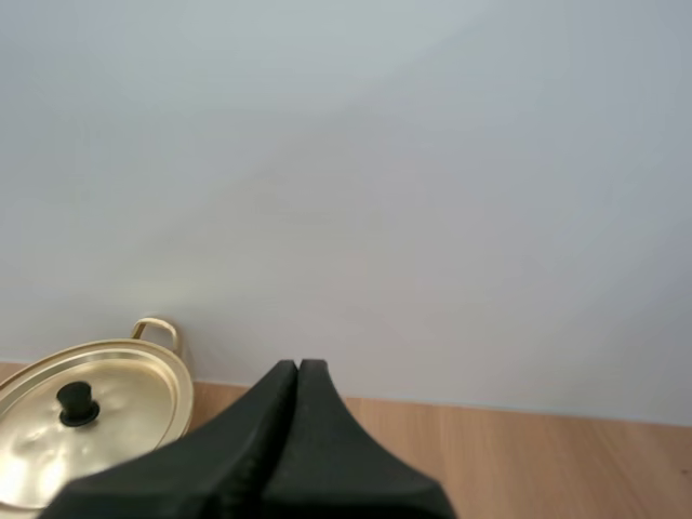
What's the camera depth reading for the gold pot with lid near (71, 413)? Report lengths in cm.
31.9 cm
